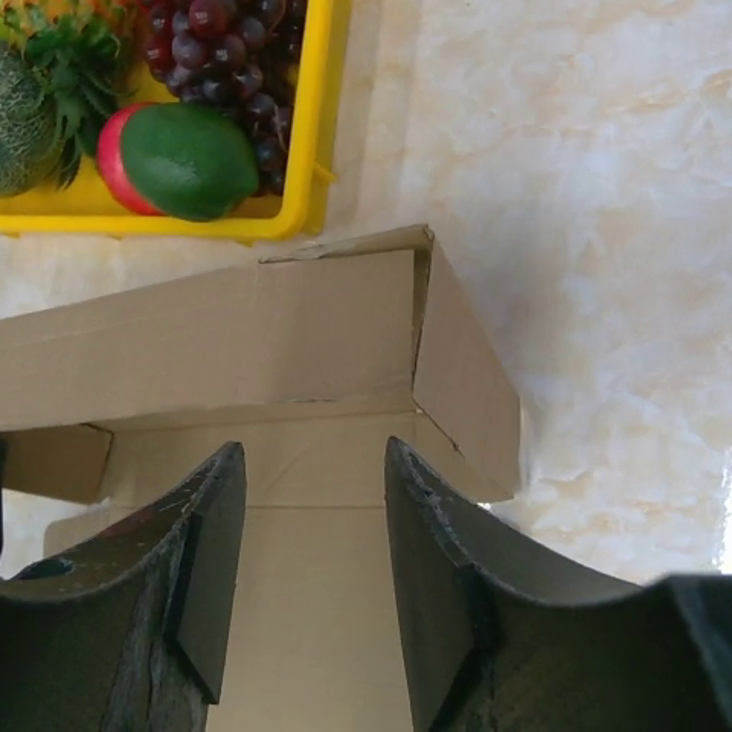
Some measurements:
**Planning a pinch grasp on the green fruit at [186, 156]: how wide is it?**
~0.075 meters

**the depth at the green fruit at [186, 156]?**
~0.324 meters

**Depth of the yellow tray from the viewer?**
~0.348 meters

**I'd like to know the distance between the green fruit at [186, 156] and the yellow tray at [311, 136].**
~0.074 meters

